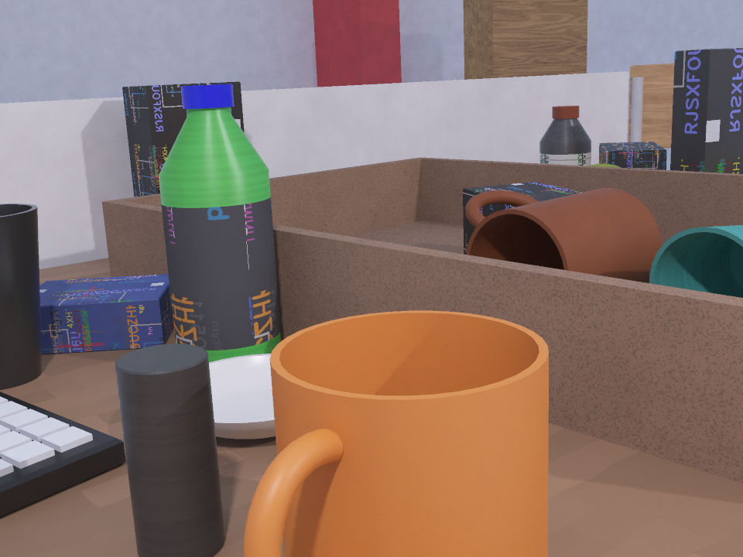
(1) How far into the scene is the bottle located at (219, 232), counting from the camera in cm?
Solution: 48.6 centimeters
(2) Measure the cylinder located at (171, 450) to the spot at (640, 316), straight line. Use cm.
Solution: 20.5 centimeters
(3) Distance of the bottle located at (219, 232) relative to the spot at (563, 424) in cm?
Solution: 22.0 centimeters
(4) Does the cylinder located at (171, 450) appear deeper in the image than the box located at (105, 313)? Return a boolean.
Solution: false
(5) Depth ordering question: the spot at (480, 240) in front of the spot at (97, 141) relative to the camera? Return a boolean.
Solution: true
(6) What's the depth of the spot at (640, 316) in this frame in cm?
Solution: 36.7 centimeters
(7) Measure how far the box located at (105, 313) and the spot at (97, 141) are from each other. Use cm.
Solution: 35.7 centimeters
